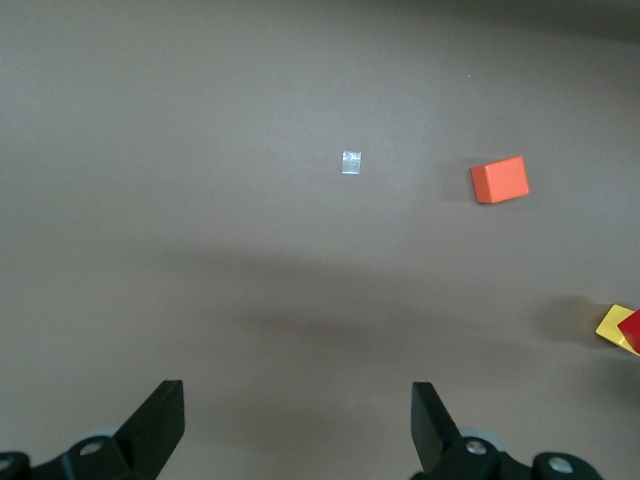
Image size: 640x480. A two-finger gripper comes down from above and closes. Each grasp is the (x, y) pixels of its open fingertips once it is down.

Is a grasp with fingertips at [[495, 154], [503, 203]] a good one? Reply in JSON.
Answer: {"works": true}

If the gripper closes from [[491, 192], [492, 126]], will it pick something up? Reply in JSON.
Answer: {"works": false, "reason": "finger_hits_object"}

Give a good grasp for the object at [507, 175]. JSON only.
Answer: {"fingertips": [[492, 156], [497, 204]]}

